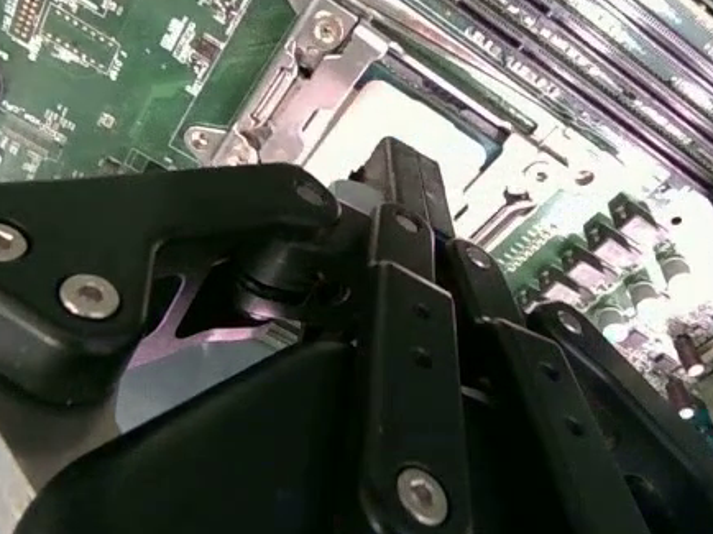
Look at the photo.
[request] Which is closer to where the photo was taken from, the surface at x=562, y=428 or the cpu at pixel x=362, y=115?
[reply] surface at x=562, y=428
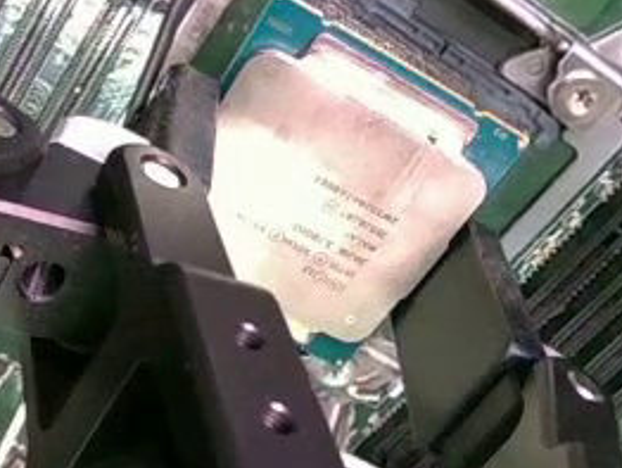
[request] Which is closer to where the photo was taken from, the open black metal-framed socket at pixel x=435, y=1 or the surface at x=77, y=319?
[reply] surface at x=77, y=319
